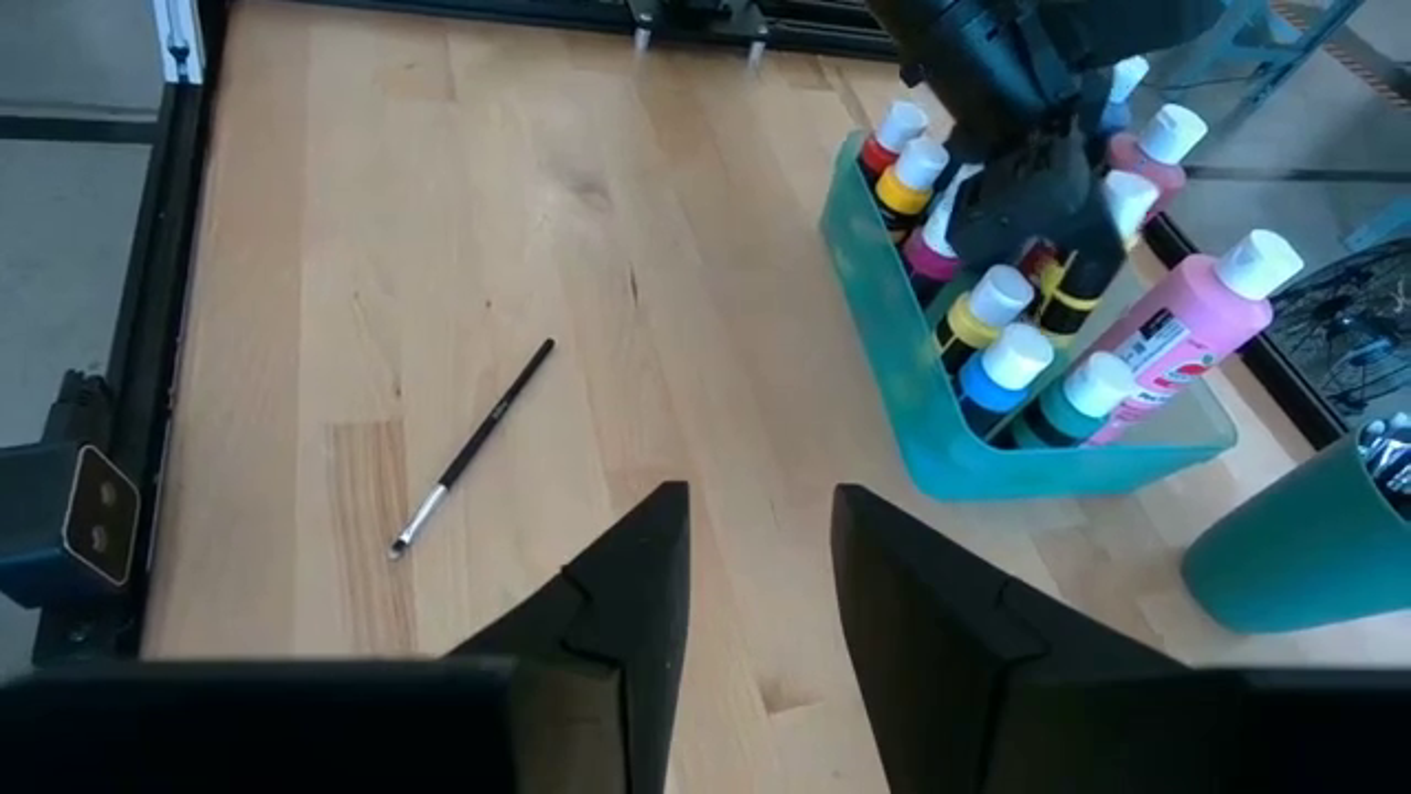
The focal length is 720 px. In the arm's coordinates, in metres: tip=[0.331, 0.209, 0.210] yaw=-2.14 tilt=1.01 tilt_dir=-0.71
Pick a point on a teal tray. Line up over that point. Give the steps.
Teal tray: pixel (962, 470)
Going straight down, the gripper lands at: (606, 764)
Offset right in the picture ~ 0.174 m
Offset up in the picture ~ 0.141 m
Picture right, in the arm's axes = (cos(yaw), sin(yaw)) = (cos(-2.14), sin(-2.14)) = (-0.539, -0.842)
Picture up, in the arm's axes = (-sin(yaw), cos(yaw)) = (0.842, -0.539)
Move = offset right * picture right + offset up * picture up = 0.174 * (-0.539, -0.842) + 0.141 * (0.842, -0.539) = (0.025, -0.223) m
Goal = tip + move = (0.331, 0.209) + (0.025, -0.223) = (0.356, -0.014) m
Distance to move = sqrt(0.025**2 + (-0.223)**2) = 0.224 m
Lined up before moving (within 0.02 m)? 0.224 >= 0.02, so no
